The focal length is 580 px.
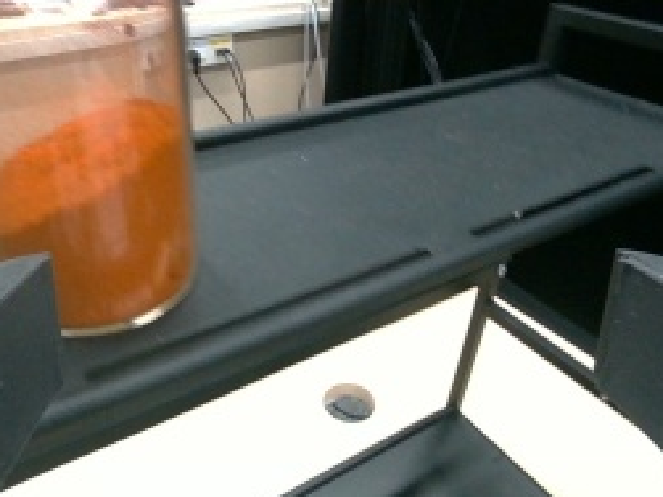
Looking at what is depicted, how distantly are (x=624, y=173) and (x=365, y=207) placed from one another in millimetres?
132

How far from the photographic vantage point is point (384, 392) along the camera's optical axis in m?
0.577

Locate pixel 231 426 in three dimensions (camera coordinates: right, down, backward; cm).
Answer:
(-9.3, 16.4, -52.6)

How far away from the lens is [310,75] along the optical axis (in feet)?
6.061

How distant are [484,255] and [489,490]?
34.1 cm

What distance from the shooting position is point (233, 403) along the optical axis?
0.550 meters

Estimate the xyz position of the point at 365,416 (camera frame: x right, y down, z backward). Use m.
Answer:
(0.031, 0.157, -0.550)

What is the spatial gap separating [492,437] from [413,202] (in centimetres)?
36.5

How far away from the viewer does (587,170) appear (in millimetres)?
282

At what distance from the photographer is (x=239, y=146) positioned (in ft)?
0.917

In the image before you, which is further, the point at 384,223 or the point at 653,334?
the point at 384,223

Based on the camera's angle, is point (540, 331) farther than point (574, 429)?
Yes

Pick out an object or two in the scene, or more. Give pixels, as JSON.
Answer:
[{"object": "orange jar", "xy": [69, 138]}]

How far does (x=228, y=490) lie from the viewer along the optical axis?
471 mm

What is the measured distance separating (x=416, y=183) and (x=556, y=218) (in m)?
0.059

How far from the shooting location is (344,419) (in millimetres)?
546

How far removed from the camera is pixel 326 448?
1.690 feet
